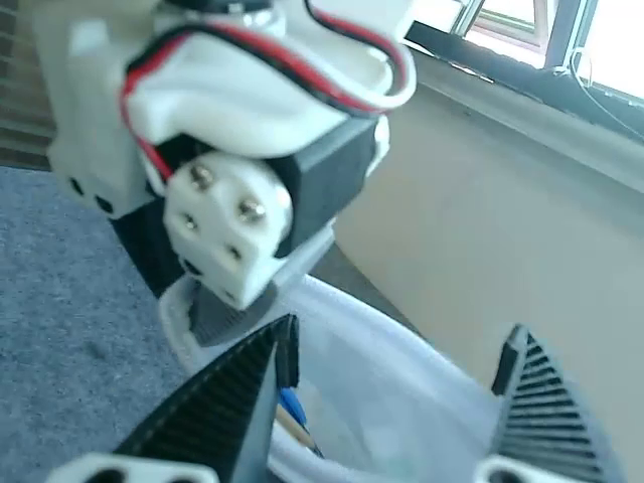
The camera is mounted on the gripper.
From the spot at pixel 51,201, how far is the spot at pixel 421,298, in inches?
Approximately 15.4 in
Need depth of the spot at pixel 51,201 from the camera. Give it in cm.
Approximately 43.3 cm
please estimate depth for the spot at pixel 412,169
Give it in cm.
Approximately 52.3 cm
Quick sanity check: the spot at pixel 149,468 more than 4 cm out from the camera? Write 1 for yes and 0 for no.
1
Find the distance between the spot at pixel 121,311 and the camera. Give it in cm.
Approximately 34.9 cm
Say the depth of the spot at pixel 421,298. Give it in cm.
Approximately 51.8 cm
